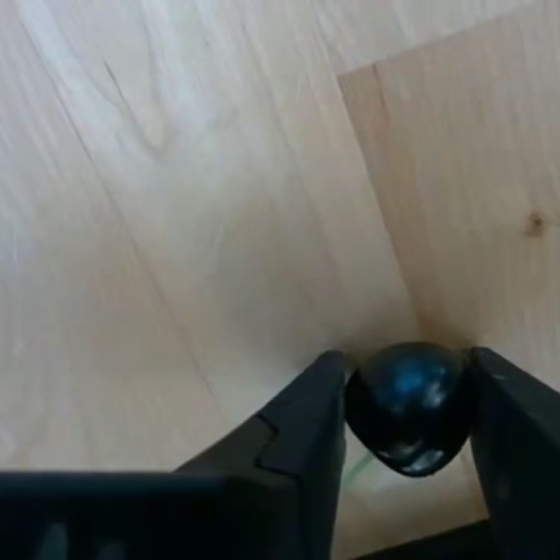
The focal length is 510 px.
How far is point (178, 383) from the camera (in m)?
0.108
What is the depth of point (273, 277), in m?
0.100
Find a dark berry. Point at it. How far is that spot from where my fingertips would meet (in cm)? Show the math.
Where the fingertips would meet: at (392, 373), depth ≈ 11.0 cm
Dark berry: at (409, 406), depth ≈ 8.9 cm
Ahead = object depth − fingertip depth = 8.9 − 11.0 = -2.1 cm
Right of the fingertips ≈ 0.1 cm
Down from the fingertips ≈ 0.2 cm
Total distance = √(ahead² + right² + down²) = √((-2.1)² + 0.1² + 0.2²) = 2.1 cm
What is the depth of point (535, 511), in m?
0.066
